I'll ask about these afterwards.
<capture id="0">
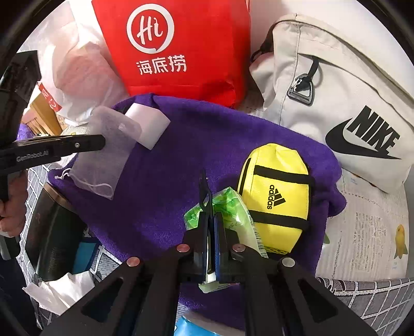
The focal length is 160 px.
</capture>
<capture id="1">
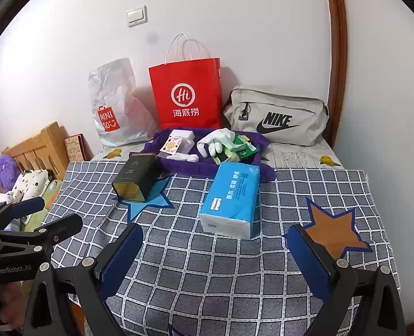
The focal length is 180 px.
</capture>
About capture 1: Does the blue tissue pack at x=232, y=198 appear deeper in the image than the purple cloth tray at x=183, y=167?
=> no
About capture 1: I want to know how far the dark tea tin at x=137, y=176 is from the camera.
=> approx. 375 millimeters
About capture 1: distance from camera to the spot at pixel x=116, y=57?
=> approx. 587 millimeters
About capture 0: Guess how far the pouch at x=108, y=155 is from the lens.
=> approx. 168 millimeters
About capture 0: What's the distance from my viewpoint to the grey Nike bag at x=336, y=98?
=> approx. 120 millimeters
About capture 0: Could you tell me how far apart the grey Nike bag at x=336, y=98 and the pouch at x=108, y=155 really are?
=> approx. 279 millimeters
